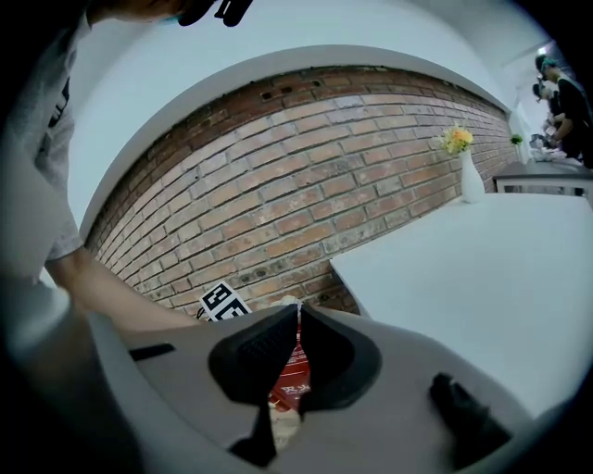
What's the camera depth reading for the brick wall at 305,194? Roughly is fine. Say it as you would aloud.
seventeen inches
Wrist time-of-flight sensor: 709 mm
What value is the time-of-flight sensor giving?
709 mm
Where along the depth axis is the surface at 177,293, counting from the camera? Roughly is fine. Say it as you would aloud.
nineteen inches
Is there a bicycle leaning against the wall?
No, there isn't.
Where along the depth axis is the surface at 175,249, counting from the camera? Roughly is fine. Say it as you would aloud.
eighteen inches
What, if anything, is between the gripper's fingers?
Something red and white, which looks like a printed packet, can be seen between the gripper's dark fingers.
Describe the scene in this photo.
A fisheye view looks past a dark gripper toward a brick wall in a bright white room. A white table with a vase of yellow flowers stands on the right, with people in dark clothes gathered further back. Part of a person in a pale short-sleeved top is visible on the left.
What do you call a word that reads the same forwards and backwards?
A palindrome.
